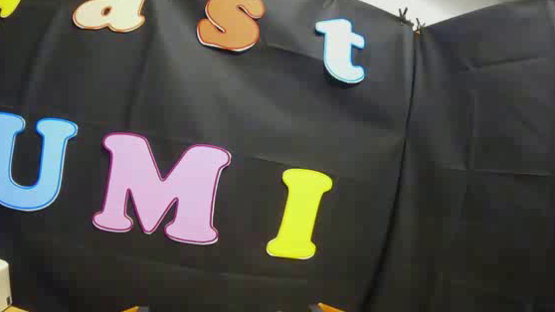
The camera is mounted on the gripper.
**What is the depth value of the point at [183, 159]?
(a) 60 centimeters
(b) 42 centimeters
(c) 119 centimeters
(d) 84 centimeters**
(d)

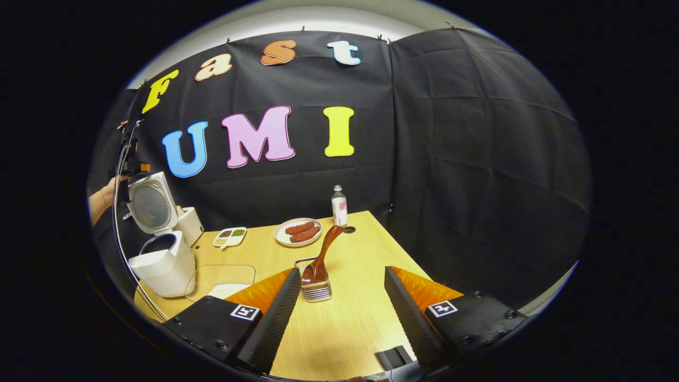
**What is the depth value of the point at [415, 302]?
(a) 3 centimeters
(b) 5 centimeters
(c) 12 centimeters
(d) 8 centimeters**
(d)

